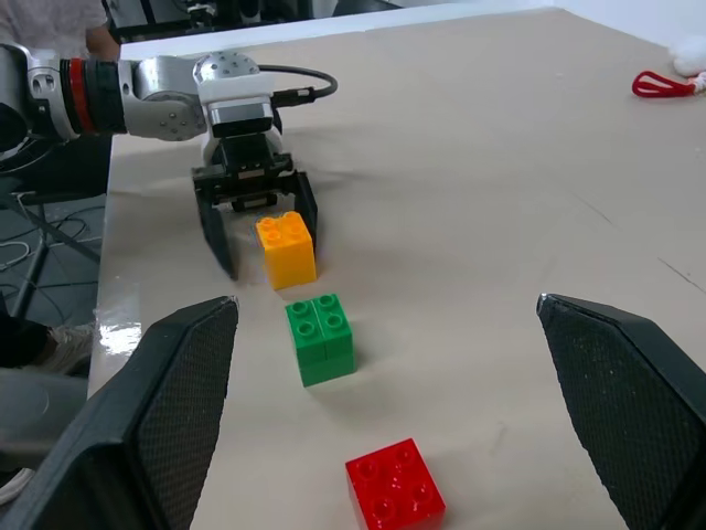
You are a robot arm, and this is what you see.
**Question:** how long is the green cube near <307, 336> actually, not in the image
**Answer:** I'd say 34 millimeters.

**Question:** In the real world, how wide is the green cube near <307, 336>?
**Answer:** Looks like 14 millimeters.

**Question:** Which sits further from the lens, the green cube near <307, 336> or the red cube near <395, 496>?
**Answer:** I think the green cube.

